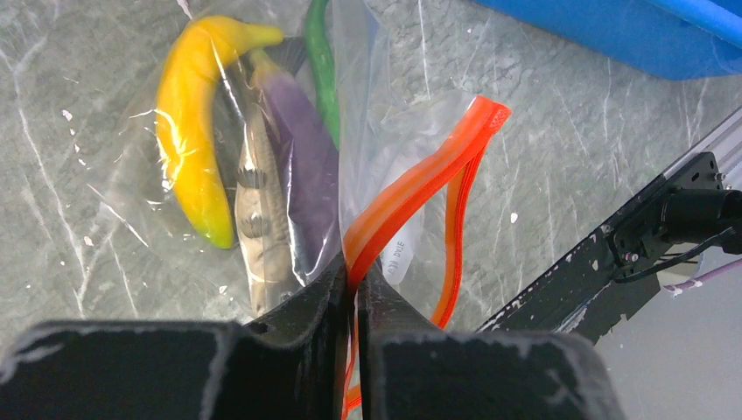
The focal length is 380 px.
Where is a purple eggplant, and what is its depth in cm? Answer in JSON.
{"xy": [304, 150], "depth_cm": 29.1}
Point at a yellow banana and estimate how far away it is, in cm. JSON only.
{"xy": [217, 38], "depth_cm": 24.6}
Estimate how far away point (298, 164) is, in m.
0.289
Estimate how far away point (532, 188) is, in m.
0.380
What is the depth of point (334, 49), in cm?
30.1
